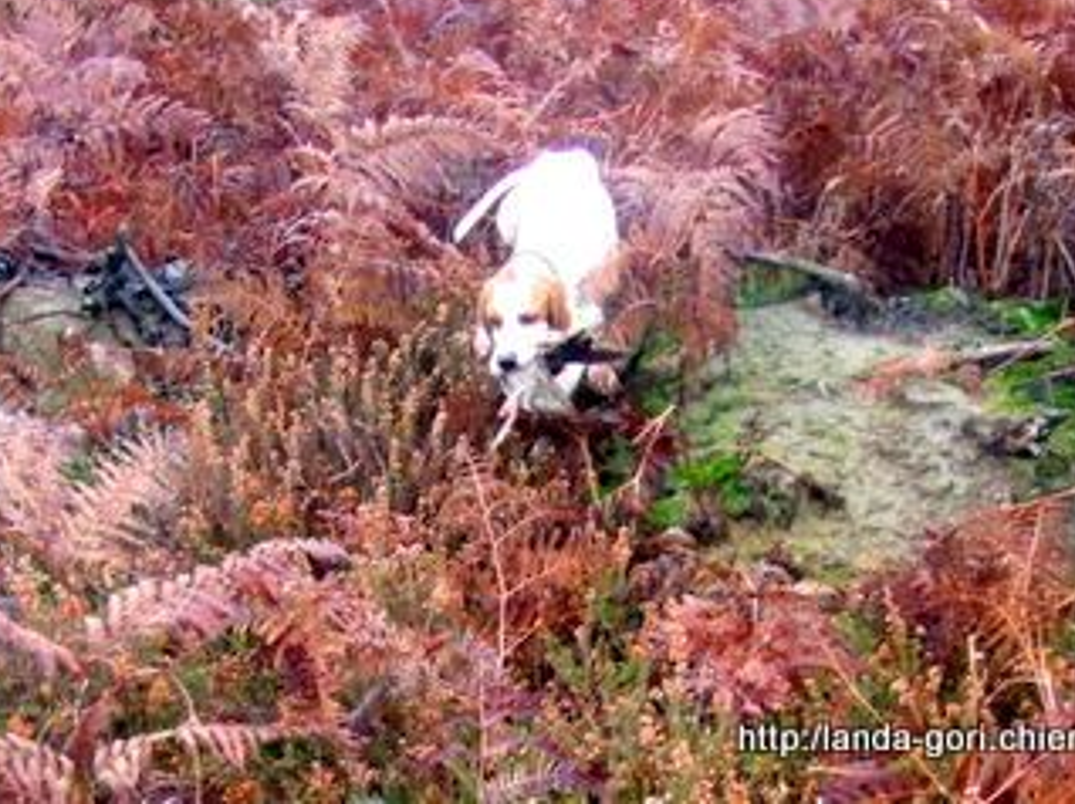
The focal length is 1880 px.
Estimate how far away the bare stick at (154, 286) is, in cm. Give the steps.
Opposite edges: (120, 243), (190, 329)
Actual span ≈ 28.4 cm
Span in pixels = sqrt((190 - 120)^2 + (329 - 243)^2) = 111 px
Distance = focal length * actual span / span in pixels = 1880 * 28.4 / 111 = 481.0 cm
